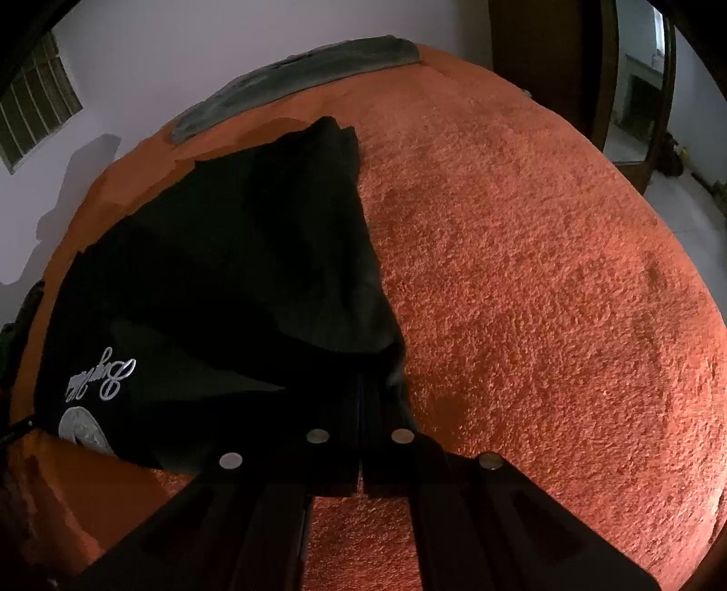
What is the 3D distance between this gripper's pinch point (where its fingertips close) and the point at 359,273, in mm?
62

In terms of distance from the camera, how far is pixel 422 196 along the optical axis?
0.189m

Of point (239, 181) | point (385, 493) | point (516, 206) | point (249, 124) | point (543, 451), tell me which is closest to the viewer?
point (385, 493)

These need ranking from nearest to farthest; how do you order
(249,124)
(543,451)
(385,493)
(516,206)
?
(385,493)
(543,451)
(516,206)
(249,124)

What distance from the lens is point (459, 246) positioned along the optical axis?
0.165 m

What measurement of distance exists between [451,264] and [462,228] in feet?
0.099

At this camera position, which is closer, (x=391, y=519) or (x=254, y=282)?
(x=391, y=519)

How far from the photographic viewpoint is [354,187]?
0.193m

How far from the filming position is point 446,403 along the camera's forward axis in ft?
0.414

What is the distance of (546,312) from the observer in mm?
133

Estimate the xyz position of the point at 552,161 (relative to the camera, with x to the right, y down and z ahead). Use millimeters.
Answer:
(172, -131, 184)

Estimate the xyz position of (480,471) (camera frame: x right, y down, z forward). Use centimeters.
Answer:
(3.3, 4.6, 6.4)

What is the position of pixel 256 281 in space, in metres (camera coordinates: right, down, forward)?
(-0.068, -0.016, 0.171)

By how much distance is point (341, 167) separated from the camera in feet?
0.674

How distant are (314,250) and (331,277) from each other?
0.077 ft

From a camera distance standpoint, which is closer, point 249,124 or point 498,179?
point 498,179

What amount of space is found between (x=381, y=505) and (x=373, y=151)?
0.266 metres

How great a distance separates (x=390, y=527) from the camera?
0.337 feet

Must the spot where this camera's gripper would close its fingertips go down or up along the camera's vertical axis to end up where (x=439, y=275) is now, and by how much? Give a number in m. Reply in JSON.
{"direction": "up", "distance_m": 0.055}

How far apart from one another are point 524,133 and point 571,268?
6.79 inches

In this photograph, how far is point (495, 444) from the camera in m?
0.110

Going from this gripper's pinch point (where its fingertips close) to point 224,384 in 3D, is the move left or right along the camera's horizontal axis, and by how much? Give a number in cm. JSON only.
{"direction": "left", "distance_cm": 8.1}

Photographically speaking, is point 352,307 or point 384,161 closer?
point 352,307

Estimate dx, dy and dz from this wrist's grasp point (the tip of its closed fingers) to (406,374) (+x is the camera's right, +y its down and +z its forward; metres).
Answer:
(0.022, -0.002, 0.009)

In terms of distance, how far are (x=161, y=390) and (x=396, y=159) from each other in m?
0.254

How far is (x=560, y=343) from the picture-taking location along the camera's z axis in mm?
124

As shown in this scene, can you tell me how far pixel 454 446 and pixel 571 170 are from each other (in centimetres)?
24.4
